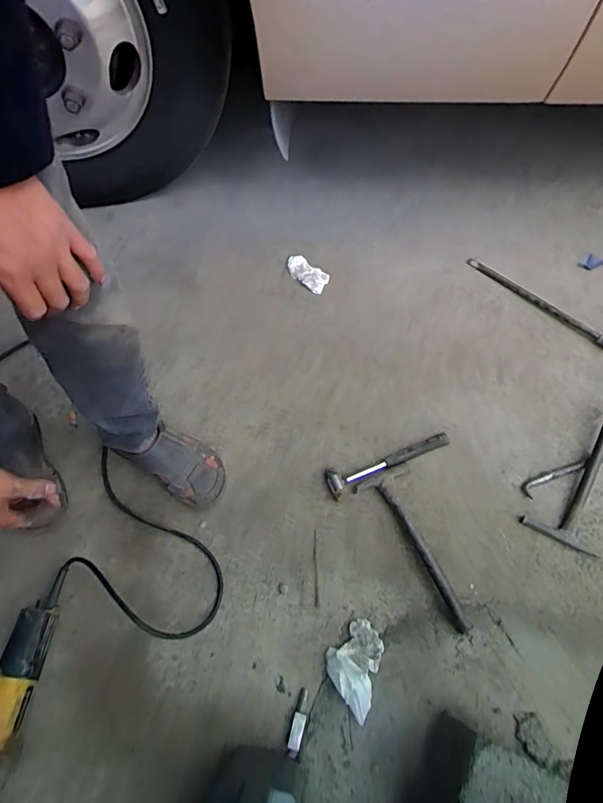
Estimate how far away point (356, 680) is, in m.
0.677
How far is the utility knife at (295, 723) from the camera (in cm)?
68.1
